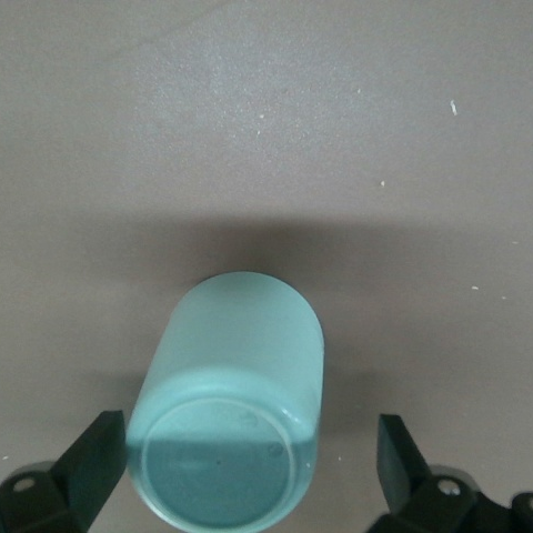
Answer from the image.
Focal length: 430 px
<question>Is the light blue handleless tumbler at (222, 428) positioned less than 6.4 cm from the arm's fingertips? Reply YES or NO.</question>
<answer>YES.</answer>
